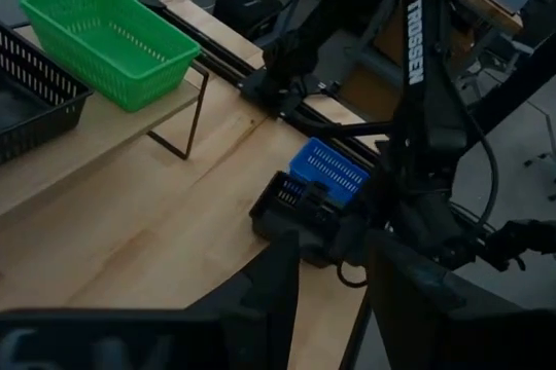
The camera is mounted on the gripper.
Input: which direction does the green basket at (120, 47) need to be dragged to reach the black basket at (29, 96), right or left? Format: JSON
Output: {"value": "left"}
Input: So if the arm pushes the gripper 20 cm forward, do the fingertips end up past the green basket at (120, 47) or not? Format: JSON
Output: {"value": false}
